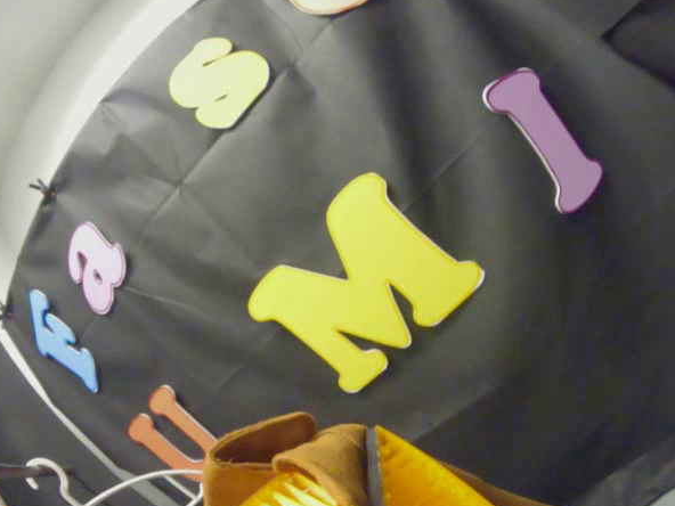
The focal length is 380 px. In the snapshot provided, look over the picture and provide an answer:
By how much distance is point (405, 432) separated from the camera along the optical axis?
61.2 centimetres

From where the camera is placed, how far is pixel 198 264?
0.678 metres

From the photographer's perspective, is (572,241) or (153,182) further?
(153,182)

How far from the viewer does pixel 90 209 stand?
73.8 centimetres

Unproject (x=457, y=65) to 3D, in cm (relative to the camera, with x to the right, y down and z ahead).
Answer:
(21.9, -40.7, 58.0)

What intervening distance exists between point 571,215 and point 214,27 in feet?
3.027

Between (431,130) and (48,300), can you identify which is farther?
(48,300)

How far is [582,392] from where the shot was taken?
1.863ft

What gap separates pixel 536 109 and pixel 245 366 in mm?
779

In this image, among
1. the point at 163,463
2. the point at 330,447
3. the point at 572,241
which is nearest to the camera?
the point at 330,447

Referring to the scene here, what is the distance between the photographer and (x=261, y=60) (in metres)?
0.682

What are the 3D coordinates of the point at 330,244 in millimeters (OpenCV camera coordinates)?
(-13, -17, 637)

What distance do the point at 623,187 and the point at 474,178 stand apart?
0.311 metres

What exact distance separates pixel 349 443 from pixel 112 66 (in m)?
1.168

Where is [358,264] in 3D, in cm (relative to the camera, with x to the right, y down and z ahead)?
(3.6, 2.3, 62.1)

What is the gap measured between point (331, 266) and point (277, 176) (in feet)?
0.703

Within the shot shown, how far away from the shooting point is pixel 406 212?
611 mm

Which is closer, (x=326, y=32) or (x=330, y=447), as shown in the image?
(x=330, y=447)

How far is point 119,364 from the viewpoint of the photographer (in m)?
0.726

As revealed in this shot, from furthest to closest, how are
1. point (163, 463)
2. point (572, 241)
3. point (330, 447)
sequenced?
point (163, 463)
point (572, 241)
point (330, 447)

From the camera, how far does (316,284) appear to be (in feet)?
2.078

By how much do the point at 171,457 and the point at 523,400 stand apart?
83.7 centimetres

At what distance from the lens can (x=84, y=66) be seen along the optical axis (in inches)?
31.82
